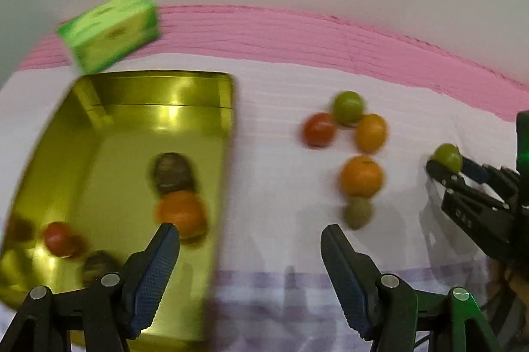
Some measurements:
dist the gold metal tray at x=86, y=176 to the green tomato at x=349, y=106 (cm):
26.5
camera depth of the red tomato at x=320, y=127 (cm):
23.3
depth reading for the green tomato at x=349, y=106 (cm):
24.6
